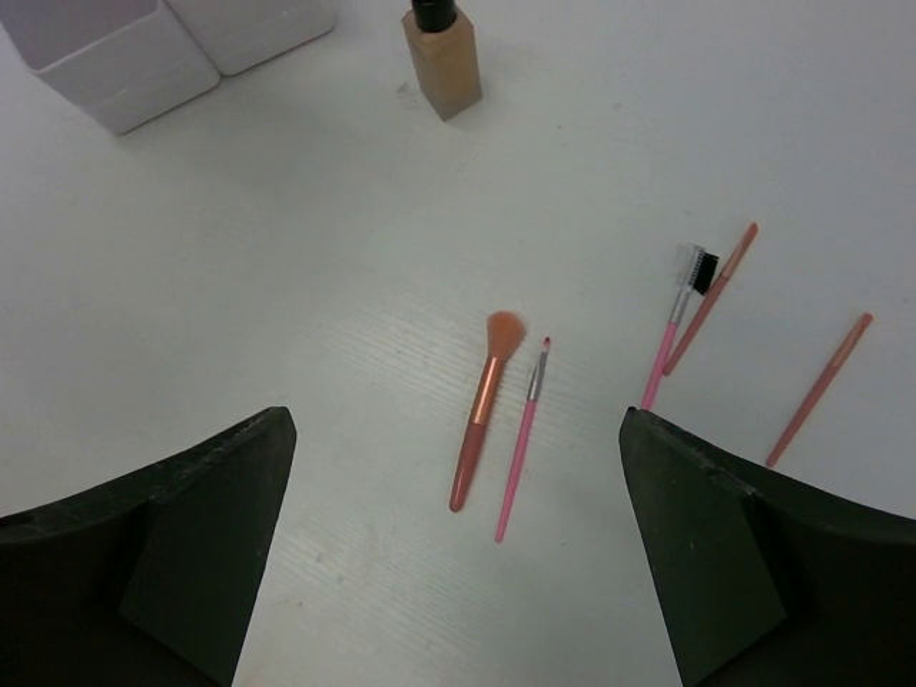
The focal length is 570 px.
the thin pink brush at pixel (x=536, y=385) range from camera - 12.8 inches
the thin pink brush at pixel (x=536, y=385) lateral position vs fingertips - Right: 1.8 inches
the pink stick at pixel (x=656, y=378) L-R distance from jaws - Right: 4.5 inches
